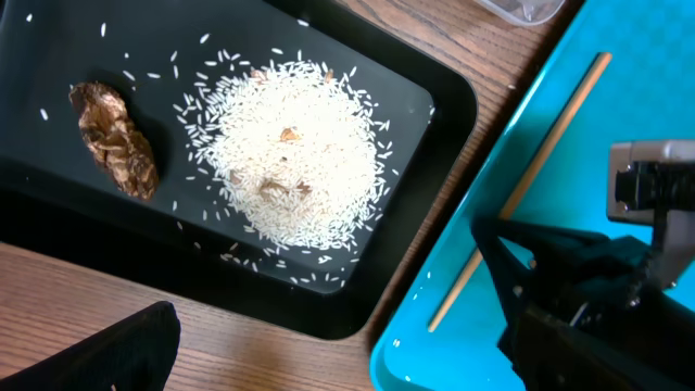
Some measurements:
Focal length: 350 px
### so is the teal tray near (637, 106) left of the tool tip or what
nope

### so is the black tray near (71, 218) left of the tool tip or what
yep

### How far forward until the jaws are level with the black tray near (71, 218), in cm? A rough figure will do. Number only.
12

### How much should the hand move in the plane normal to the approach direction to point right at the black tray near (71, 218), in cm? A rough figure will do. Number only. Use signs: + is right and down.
-17, 4

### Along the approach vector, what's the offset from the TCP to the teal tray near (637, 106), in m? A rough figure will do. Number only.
0.19

